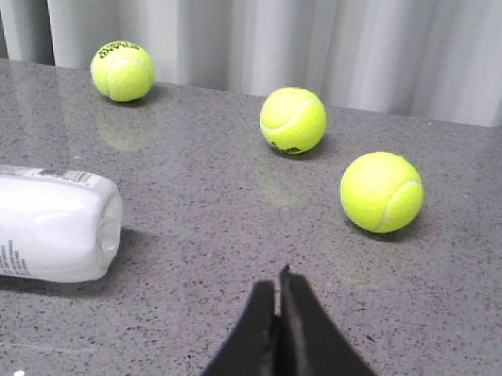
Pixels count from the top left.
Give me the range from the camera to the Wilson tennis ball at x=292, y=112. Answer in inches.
About 19.8 in.
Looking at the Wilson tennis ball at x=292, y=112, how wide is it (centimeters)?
About 6.6 cm.
